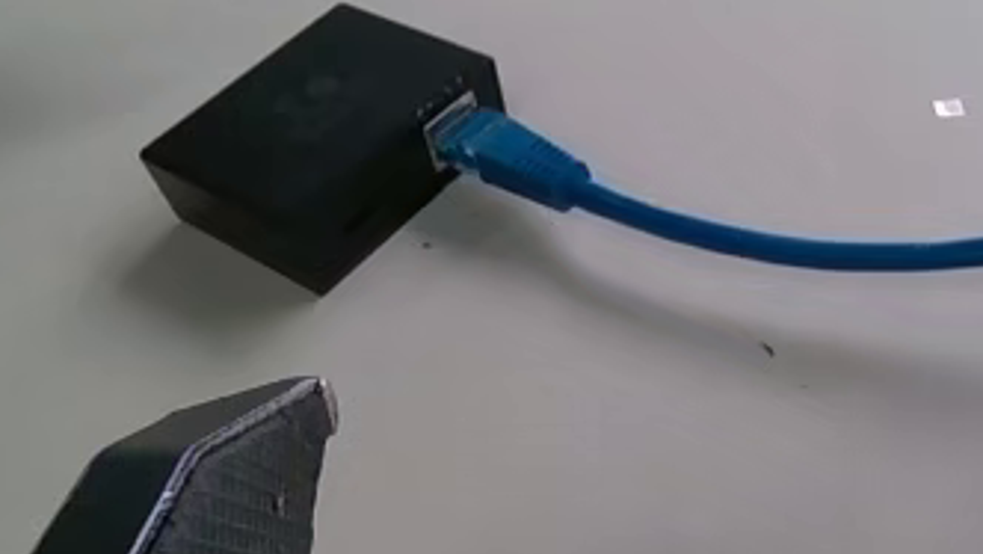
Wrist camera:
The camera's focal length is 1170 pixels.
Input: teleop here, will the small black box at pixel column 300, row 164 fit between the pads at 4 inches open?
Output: Yes
